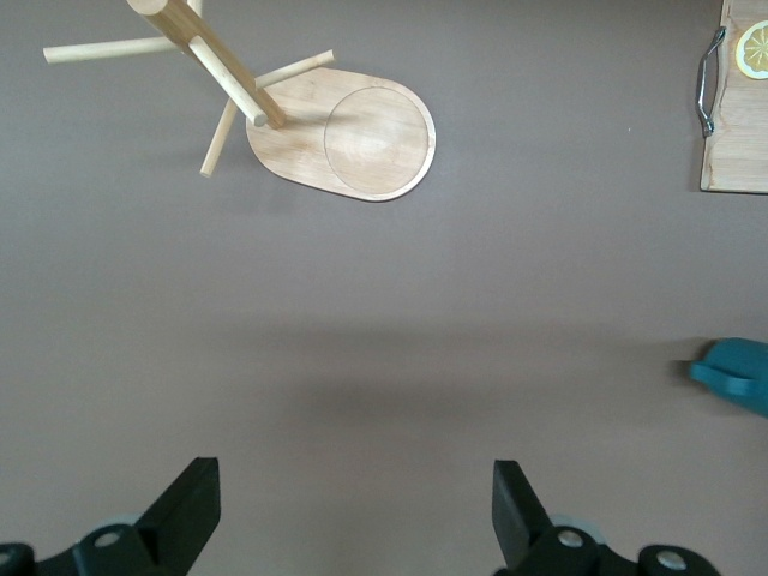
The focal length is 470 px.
What is the lateral distance, with direction, from the gripper tips to the rack near (x=348, y=131) (centimeters)?
Answer: 3.5 to the left
Teleop question: on the wrist feed, do I drive up or down to aim at the rack near (x=348, y=131)?
Answer: up
Would moving the gripper 70 centimetres in its pointing direction leave it still before the rack near (x=348, y=131)?
Answer: No
